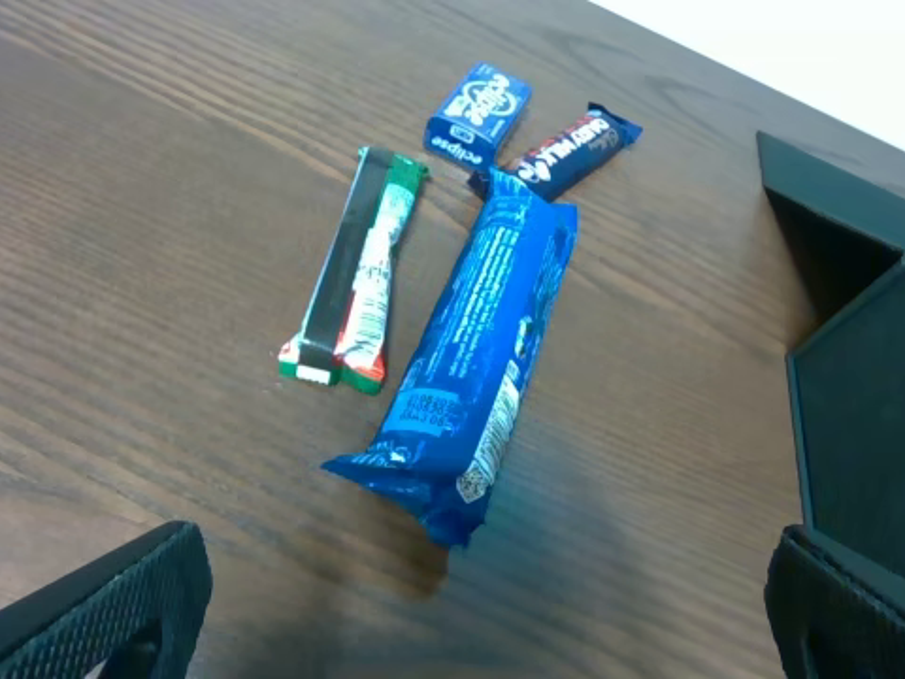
Relative to the jaws and in their own frame, the small blue packet @ (468, 129) is 8 mm to the left, 30 mm up and 272 mm forward.
To center on the long blue packet @ (427, 464), the arm must translate left.
Moving straight along its axis, the tool tip reaches the level of the long blue packet @ (427, 464) after 81 mm.
